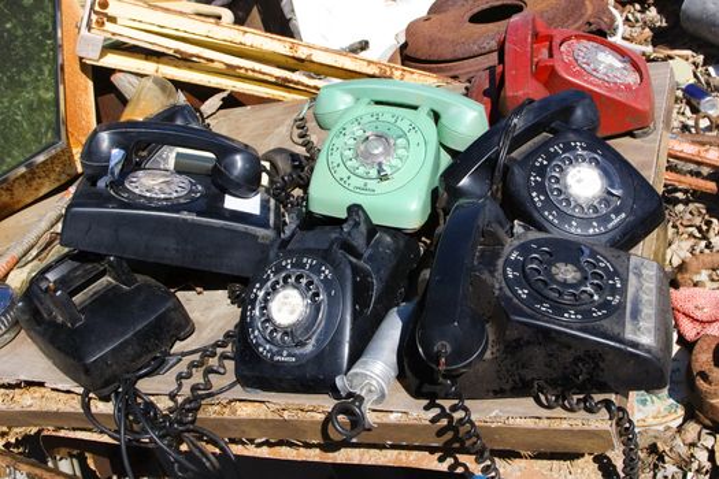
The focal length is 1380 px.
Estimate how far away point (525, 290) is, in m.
1.222
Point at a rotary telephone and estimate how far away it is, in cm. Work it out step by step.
Position in the image: (540, 311)
Opposite edges: (427, 292), (669, 335)
Span in pixels = √((669 - 427)² + (335 - 292)²) = 246 px
Actual span ≈ 21.5 cm
Distance = focal length · actual span / span in pixels = 1380 · 21.5 / 246 = 120.6 cm
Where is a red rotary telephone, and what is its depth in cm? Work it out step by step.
Position in the image: (566, 71)
Opposite edges: (482, 71), (652, 93)
Span in pixels = √((652 - 482)² + (93 - 71)²) = 171 px
Actual span ≈ 19.0 cm
Distance = focal length · actual span / span in pixels = 1380 · 19.0 / 171 = 153.3 cm
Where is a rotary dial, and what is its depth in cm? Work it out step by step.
Position in the image: (563, 279)
Opposite edges: (504, 262), (621, 297)
Span in pixels = √((621 - 504)² + (297 - 262)²) = 122 px
Actual span ≈ 10.8 cm
Distance = focal length · actual span / span in pixels = 1380 · 10.8 / 122 = 122.2 cm
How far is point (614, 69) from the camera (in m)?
1.545
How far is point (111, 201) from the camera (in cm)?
139.3
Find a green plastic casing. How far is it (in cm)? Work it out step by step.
Position in the image: (411, 147)
Opposite edges: (308, 195), (473, 100)
Span in pixels = √((473 - 308)² + (195 - 100)²) = 190 px
Actual span ≈ 19.9 cm
Distance = focal length · actual span / span in pixels = 1380 · 19.9 / 190 = 144.5 cm
